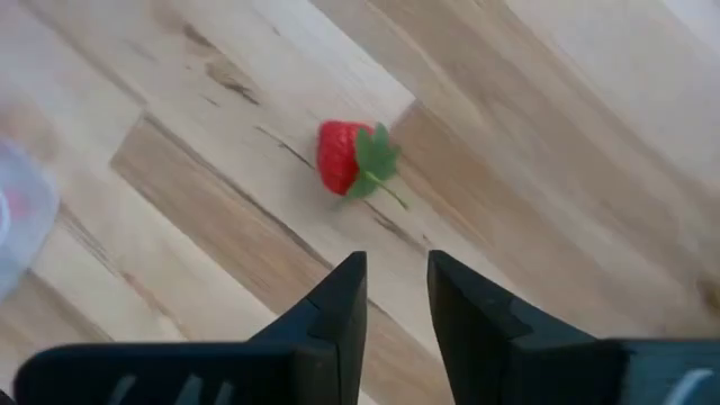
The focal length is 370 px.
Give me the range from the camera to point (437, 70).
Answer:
161 mm
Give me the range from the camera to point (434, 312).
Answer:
97 mm
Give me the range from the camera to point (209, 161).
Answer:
187 mm
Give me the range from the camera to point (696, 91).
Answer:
148 mm
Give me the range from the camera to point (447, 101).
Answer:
164 mm
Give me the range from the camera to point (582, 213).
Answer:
165 mm
